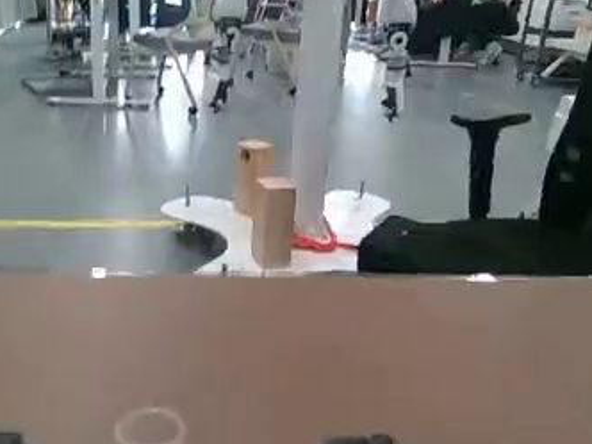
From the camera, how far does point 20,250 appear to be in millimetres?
2321

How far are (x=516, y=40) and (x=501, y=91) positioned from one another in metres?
1.376

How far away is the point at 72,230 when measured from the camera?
2.499 m

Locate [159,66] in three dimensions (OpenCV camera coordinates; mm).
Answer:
(-1021, -1156, 5077)

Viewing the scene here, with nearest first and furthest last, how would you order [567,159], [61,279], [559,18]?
[61,279] → [567,159] → [559,18]

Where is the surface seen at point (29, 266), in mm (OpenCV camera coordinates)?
(-885, 148, 2211)

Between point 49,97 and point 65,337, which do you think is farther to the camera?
point 49,97

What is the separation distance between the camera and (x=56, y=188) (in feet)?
9.538

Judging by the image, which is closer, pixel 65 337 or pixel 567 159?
pixel 65 337

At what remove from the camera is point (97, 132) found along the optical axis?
12.326 ft

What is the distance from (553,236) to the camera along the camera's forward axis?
1531 mm

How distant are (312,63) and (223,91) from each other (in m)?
0.277

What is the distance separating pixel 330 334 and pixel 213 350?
8.3cm

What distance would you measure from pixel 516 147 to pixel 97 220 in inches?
102.61

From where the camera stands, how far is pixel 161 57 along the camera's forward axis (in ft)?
17.536

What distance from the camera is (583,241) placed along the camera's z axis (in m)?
1.503

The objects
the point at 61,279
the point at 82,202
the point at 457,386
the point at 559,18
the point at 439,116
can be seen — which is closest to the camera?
the point at 457,386

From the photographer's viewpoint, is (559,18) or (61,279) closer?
(61,279)

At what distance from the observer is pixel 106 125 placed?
388.7cm

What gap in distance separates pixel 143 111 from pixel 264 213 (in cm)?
256.0

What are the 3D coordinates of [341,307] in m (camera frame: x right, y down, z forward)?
(0.032, 0.062, 0.508)

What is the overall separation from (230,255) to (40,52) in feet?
15.837

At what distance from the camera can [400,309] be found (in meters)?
0.514
